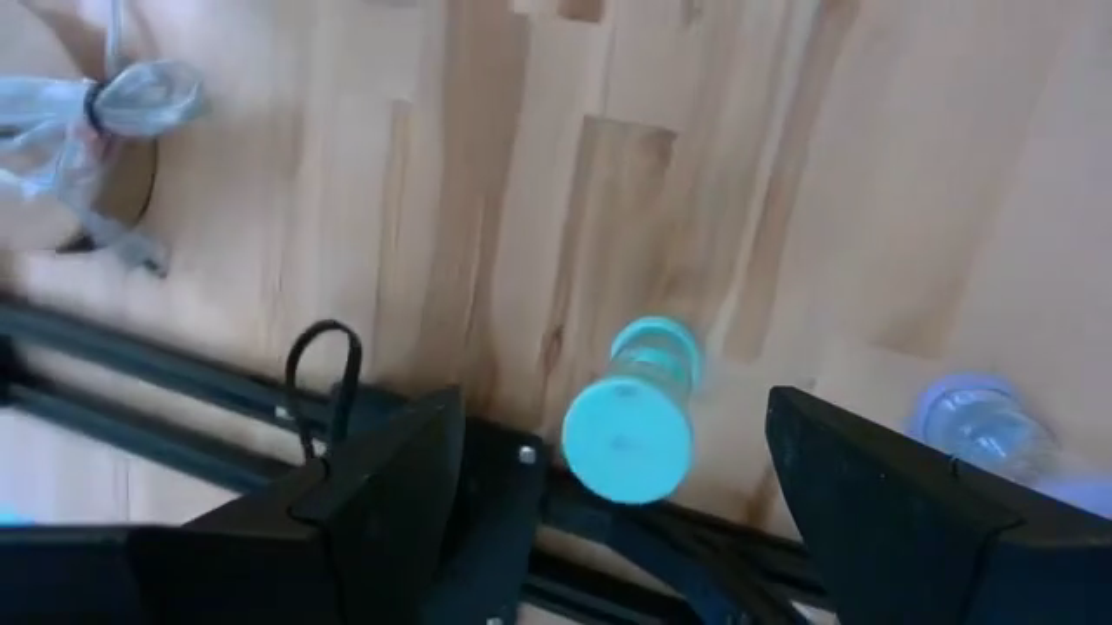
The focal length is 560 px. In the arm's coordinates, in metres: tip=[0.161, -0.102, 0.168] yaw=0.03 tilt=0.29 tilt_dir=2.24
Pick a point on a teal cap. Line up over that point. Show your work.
Teal cap: pixel (629, 426)
Spot straight below the gripper: (642, 314)
Gap right in the picture: about -0.001 m
Gap up in the picture: about -0.025 m
Picture right, in the arm's axes = (cos(yaw), sin(yaw)) = (cos(0.03), sin(0.03)) = (1.000, 0.030)
Picture up, in the arm's axes = (-sin(yaw), cos(yaw)) = (-0.030, 1.000)
Move = gap right * picture right + gap up * picture up = -0.001 * (1.000, 0.030) + (-0.025) * (-0.030, 1.000) = (0.000, -0.025) m
Target = tip + move = (0.161, -0.102) + (0.000, -0.025) = (0.161, -0.127) m
Distance to move = sqrt(0.000^2 + (-0.025)^2) = 0.025 m
Lined up already (within 0.02 m)? 0.025 >= 0.02, so no
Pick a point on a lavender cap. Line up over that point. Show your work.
Lavender cap: pixel (973, 417)
Spot straight below the gripper: (642, 314)
Gap right in the picture: about 0.135 m
Gap up in the picture: about -0.037 m
Picture right, in the arm's axes = (cos(yaw), sin(yaw)) = (cos(0.03), sin(0.03)) = (1.000, 0.030)
Picture up, in the arm's axes = (-sin(yaw), cos(yaw)) = (-0.030, 1.000)
Move = gap right * picture right + gap up * picture up = 0.135 * (1.000, 0.030) + (-0.037) * (-0.030, 1.000) = (0.136, -0.033) m
Target = tip + move = (0.161, -0.102) + (0.136, -0.033) = (0.297, -0.135) m
Distance to move = sqrt(0.136^2 + (-0.033)^2) = 0.140 m
Lined up already (within 0.02 m)? 0.140 >= 0.02, so no
